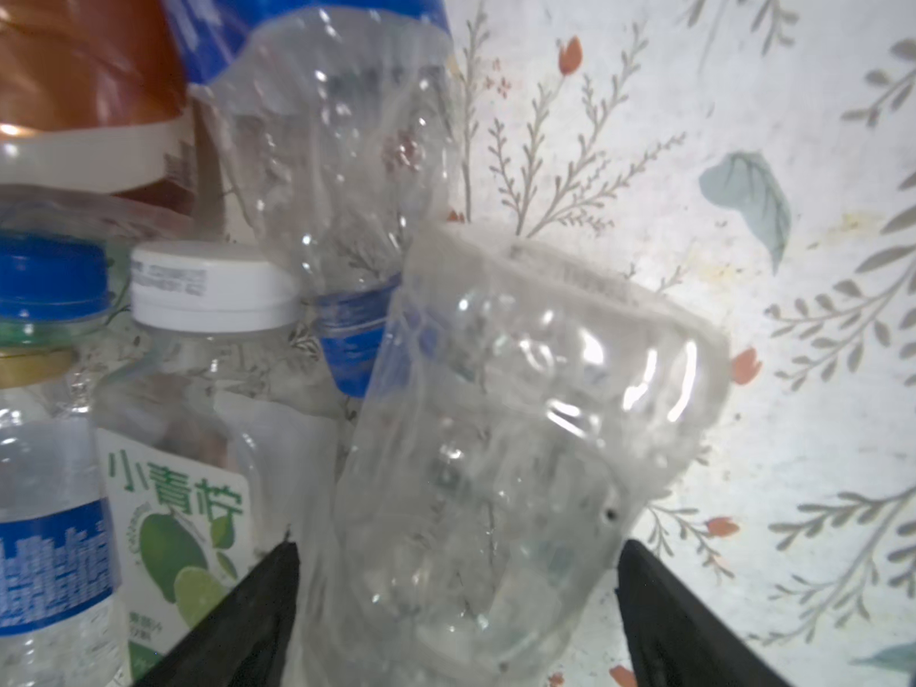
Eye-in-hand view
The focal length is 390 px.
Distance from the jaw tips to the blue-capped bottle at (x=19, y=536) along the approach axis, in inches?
0.6 in
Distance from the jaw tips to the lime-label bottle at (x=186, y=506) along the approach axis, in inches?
0.5 in
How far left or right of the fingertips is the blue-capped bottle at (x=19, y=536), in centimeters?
left by 13.0 cm
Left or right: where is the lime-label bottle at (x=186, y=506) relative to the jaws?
left
